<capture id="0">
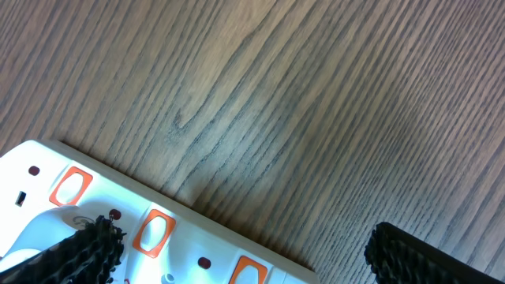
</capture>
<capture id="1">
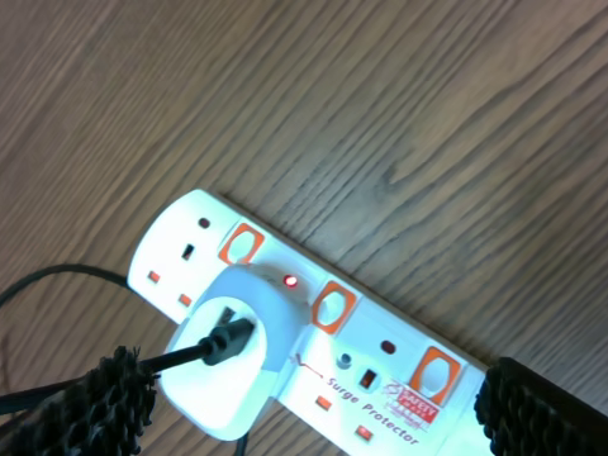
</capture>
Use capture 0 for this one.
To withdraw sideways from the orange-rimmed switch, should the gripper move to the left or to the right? Right.
